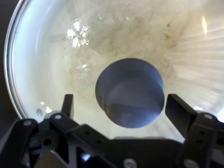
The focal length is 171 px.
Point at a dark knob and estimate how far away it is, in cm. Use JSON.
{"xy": [130, 93], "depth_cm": 14.0}
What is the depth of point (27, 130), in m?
0.10
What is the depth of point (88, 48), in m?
0.25
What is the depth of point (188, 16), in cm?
22.4
